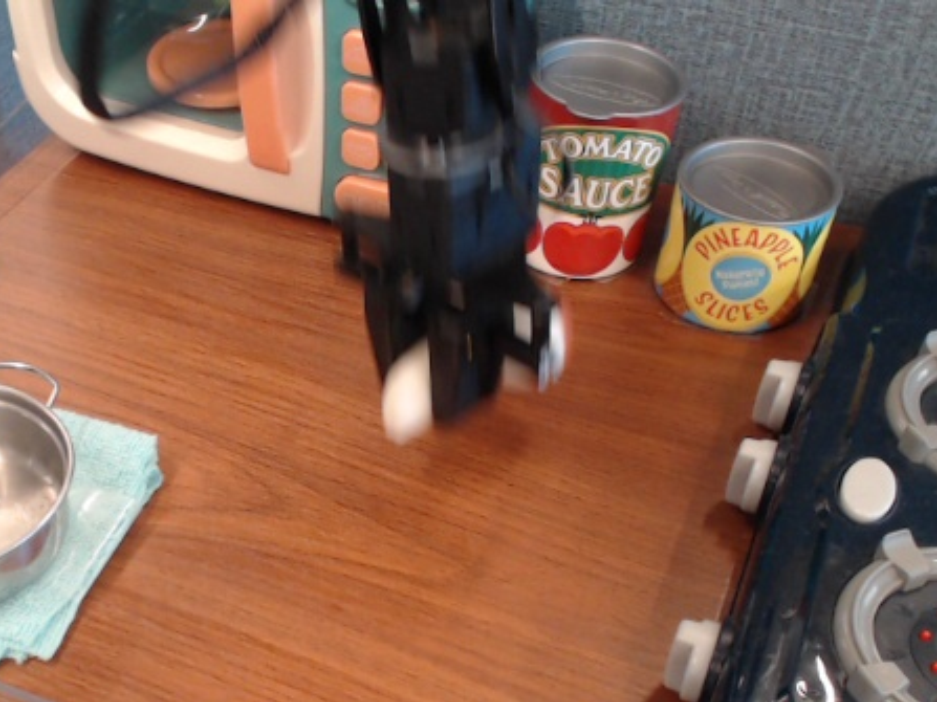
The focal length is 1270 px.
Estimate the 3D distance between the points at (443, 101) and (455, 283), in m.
0.061
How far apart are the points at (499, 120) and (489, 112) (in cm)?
0.6
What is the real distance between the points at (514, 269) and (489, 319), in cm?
1.9
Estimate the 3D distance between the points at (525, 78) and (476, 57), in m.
0.031
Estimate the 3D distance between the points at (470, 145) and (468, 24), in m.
0.035
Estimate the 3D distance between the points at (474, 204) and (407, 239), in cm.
2.7
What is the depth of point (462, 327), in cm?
42.9
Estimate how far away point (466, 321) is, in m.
0.430
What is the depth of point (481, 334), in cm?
43.1
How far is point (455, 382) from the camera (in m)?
0.443
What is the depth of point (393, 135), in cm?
40.2
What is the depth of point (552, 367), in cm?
42.8
